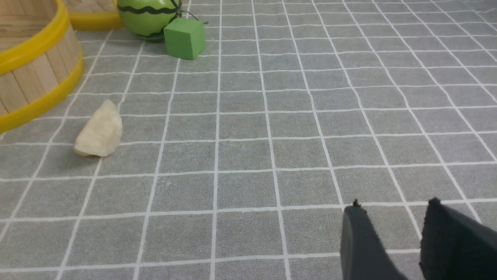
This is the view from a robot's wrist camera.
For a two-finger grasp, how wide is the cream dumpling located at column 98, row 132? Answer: 32 mm
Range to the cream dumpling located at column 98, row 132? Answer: 300 mm
